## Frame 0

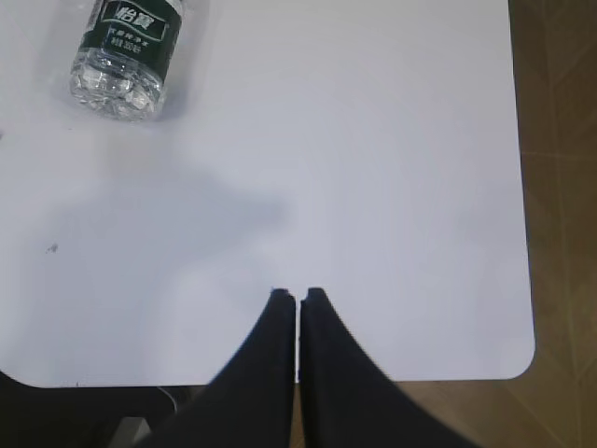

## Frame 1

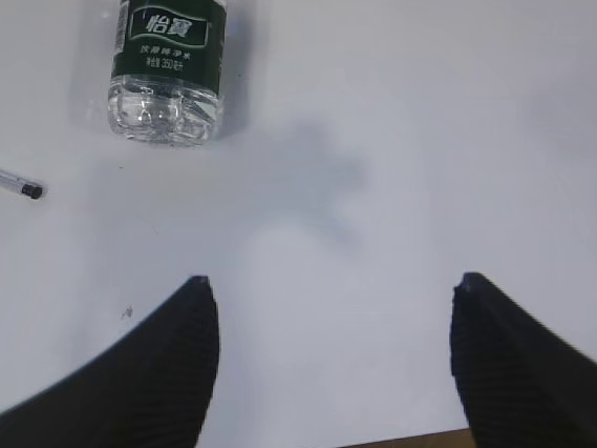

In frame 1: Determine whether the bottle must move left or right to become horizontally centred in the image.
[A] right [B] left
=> A
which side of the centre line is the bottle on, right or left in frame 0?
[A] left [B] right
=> A
